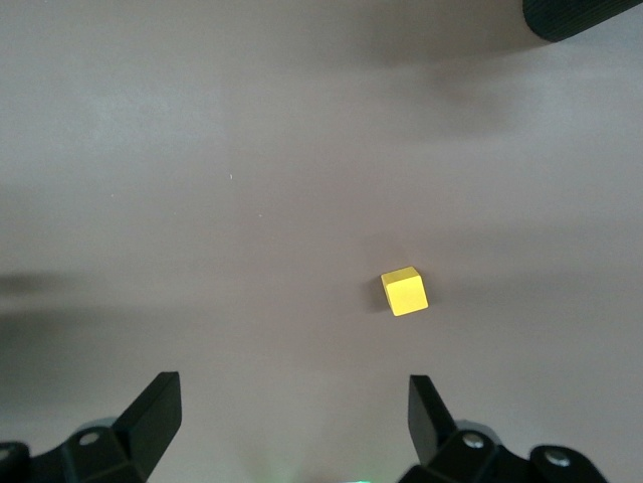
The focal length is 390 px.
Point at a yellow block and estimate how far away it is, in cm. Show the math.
Position in the image: (403, 284)
Opposite edges: (398, 269), (411, 312)
Size in pixels = √((411 - 398)² + (312 - 269)²) = 45 px
True size ≈ 6.2 cm
Distance = focal length · true size / size in pixels = 390 · 6.2 / 45 = 53.7 cm
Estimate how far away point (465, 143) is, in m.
0.53
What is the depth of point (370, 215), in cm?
55.4
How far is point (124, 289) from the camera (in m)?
0.58
